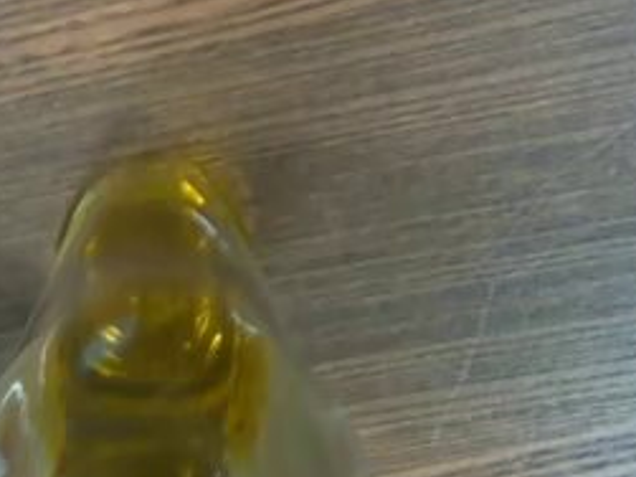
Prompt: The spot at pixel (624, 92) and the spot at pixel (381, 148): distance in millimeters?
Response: Roughly 58 mm.

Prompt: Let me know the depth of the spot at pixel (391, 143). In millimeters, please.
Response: The camera is 203 mm from the spot at pixel (391, 143).

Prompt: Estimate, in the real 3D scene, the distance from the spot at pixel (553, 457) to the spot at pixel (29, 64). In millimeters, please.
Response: Around 167 mm, point to point.

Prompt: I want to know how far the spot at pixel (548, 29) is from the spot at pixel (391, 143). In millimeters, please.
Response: Looks like 44 mm.

